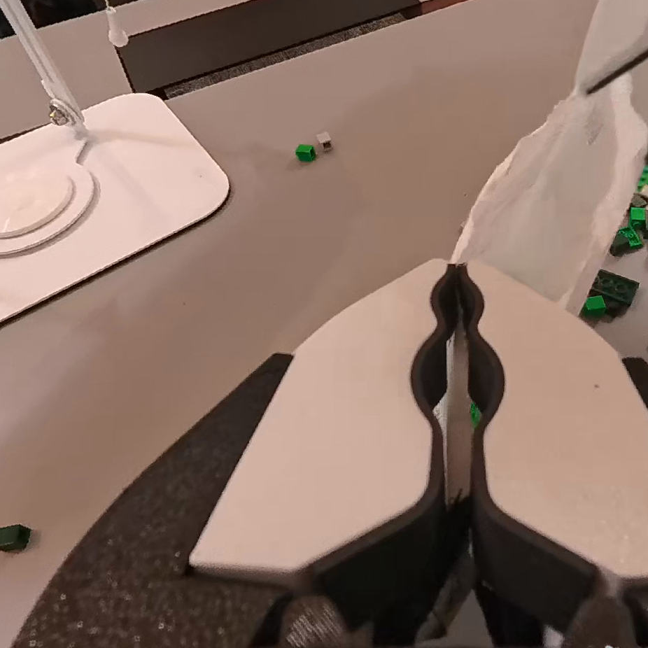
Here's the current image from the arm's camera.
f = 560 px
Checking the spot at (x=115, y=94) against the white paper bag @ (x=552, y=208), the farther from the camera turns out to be the spot at (x=115, y=94).
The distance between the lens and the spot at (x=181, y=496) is 78 mm.
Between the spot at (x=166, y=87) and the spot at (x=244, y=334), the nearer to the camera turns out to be the spot at (x=244, y=334).
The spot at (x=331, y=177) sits 383 mm from the camera.
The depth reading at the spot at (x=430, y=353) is 96 mm.
